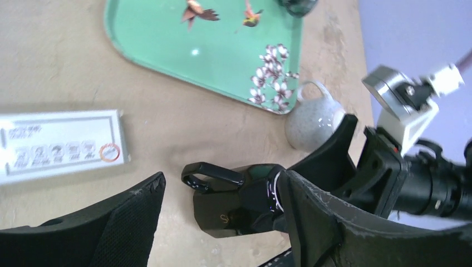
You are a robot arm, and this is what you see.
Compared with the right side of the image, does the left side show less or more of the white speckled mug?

Less.

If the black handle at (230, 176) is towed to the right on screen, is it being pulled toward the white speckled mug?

Yes.

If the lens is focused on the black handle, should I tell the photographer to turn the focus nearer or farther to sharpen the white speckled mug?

Farther.

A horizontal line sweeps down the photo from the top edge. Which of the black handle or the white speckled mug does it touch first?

The white speckled mug.

